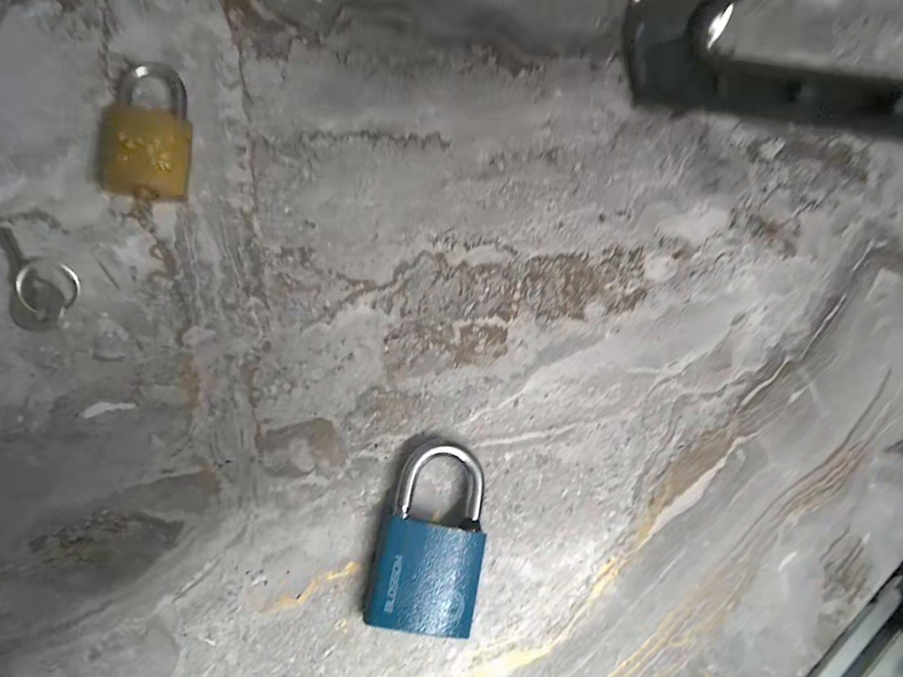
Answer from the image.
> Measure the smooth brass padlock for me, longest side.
about 47 mm
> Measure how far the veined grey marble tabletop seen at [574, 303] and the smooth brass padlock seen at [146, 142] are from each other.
about 161 mm
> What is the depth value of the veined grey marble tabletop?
about 260 mm
